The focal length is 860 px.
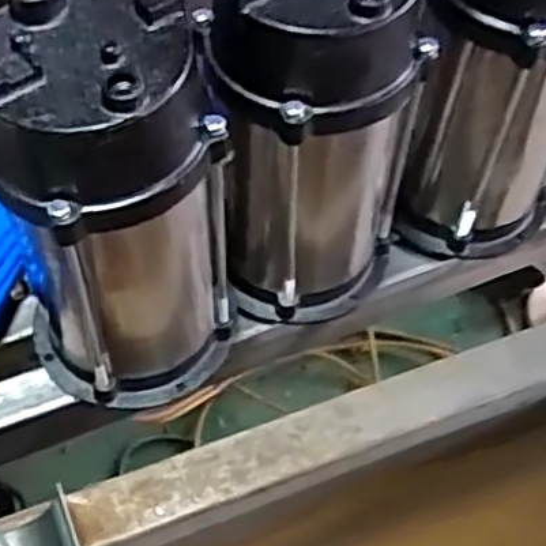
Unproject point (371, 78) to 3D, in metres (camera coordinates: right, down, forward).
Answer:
(0.051, -0.102, 0.457)

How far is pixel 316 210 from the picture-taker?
617 mm

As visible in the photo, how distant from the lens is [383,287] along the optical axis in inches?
25.75

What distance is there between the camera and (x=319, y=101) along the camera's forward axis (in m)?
0.462

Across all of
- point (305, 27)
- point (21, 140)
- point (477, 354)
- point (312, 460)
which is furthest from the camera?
point (477, 354)

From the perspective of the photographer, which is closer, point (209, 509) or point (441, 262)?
point (209, 509)

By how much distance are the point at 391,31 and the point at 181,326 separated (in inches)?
9.40

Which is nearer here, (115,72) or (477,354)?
(115,72)

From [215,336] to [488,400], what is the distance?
194mm

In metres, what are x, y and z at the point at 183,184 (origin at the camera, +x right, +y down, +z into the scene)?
(-0.046, -0.045, 0.435)

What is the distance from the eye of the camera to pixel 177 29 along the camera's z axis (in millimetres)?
424

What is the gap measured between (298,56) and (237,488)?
274mm

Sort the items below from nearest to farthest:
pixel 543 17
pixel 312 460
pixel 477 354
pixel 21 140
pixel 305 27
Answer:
pixel 21 140 < pixel 305 27 < pixel 543 17 < pixel 312 460 < pixel 477 354

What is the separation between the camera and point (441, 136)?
631 millimetres

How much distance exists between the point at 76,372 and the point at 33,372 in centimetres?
3.4

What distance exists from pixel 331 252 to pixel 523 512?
30.1 centimetres

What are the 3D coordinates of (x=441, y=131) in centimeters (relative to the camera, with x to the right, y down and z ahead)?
(12.1, -10.2, 62.6)

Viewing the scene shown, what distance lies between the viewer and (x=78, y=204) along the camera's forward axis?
417 mm

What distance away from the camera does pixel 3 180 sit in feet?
1.363

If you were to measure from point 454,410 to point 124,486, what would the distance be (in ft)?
0.753

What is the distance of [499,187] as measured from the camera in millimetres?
644

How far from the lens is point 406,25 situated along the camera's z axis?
46.2 cm

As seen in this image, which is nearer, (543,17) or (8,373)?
(543,17)
